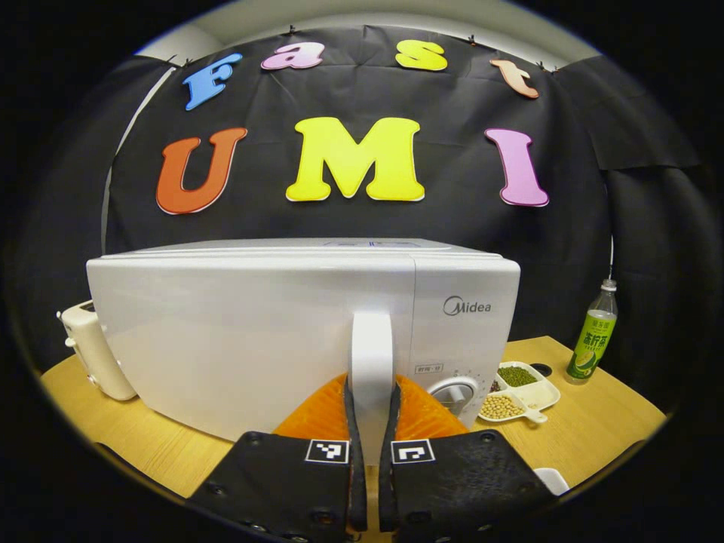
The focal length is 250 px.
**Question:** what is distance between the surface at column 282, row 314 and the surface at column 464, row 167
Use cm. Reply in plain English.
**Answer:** It comes to 58.4 centimeters.

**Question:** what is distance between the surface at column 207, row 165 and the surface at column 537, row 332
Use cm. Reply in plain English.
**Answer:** It comes to 109.3 centimeters.

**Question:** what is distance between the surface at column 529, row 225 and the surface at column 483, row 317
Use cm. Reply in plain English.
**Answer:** It comes to 56.6 centimeters.

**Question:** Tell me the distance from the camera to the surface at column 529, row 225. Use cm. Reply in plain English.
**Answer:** Looks like 52.0 centimeters.

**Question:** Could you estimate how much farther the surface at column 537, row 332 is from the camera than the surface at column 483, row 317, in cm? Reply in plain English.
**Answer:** I'd say 42.5 centimeters.

